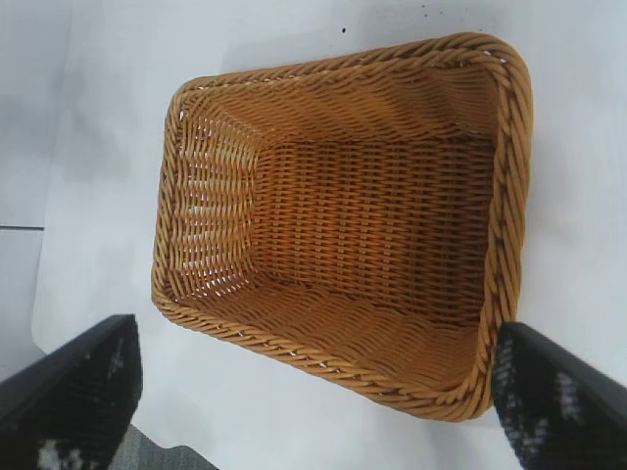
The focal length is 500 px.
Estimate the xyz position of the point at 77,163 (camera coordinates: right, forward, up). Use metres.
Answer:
(-0.306, 0.649, 0.078)

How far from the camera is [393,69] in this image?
268 mm

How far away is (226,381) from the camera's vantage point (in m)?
0.454

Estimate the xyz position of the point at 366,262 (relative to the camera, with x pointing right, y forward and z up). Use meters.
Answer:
(0.037, 0.368, -0.029)

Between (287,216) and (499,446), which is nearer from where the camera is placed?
(499,446)

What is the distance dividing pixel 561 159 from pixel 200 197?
260mm

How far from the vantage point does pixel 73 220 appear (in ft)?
2.116

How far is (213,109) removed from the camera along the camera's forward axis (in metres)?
0.382

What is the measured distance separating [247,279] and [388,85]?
21.9cm

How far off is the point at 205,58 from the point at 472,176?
1.018ft

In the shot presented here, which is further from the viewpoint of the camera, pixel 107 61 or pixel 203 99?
pixel 107 61

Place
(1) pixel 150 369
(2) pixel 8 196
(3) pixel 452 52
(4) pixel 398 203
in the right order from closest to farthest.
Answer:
(3) pixel 452 52
(4) pixel 398 203
(1) pixel 150 369
(2) pixel 8 196

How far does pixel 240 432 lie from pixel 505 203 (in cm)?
32.1

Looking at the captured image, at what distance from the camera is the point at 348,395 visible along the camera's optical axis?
37.5cm

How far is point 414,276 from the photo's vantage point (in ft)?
1.127

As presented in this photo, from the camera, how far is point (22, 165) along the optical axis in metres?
0.664

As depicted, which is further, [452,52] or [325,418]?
[325,418]

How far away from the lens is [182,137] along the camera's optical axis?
38.3 cm

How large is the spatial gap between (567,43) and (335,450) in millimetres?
316

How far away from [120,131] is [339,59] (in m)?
0.386

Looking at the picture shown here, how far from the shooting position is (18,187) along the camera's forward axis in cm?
66.4

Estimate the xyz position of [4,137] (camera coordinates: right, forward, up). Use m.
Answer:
(-0.396, 0.643, 0.110)

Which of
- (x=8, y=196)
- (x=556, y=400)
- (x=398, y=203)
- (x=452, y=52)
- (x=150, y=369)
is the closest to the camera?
(x=556, y=400)
